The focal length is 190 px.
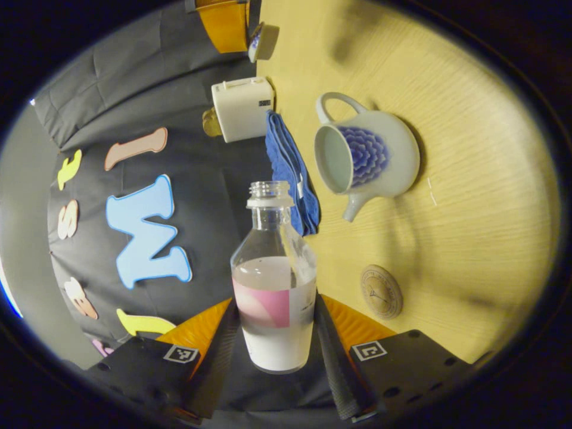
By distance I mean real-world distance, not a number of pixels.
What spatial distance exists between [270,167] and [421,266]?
19.46 inches

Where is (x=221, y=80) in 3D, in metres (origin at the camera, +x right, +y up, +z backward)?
(-0.191, 0.490, -0.436)

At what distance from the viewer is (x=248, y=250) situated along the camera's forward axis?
11.5cm

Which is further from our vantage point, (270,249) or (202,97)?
(202,97)

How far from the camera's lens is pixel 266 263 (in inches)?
4.28

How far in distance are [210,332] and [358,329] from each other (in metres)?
0.086

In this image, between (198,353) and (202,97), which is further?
(202,97)

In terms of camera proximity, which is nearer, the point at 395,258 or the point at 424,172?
the point at 424,172

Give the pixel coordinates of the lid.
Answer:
(255, 40)

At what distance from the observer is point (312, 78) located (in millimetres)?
238

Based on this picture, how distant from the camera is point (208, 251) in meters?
0.479

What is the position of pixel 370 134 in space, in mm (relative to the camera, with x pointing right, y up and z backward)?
(62, 64, -116)

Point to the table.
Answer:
(473, 196)

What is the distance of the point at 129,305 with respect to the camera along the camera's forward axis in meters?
0.401

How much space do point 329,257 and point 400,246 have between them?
21.9cm

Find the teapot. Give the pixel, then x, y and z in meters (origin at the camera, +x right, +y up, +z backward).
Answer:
(366, 154), at (0.054, 0.045, -0.114)

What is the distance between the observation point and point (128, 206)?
45.6 centimetres

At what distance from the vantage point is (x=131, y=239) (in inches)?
17.60

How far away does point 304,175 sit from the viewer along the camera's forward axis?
0.407 metres

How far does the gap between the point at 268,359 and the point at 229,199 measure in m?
0.468
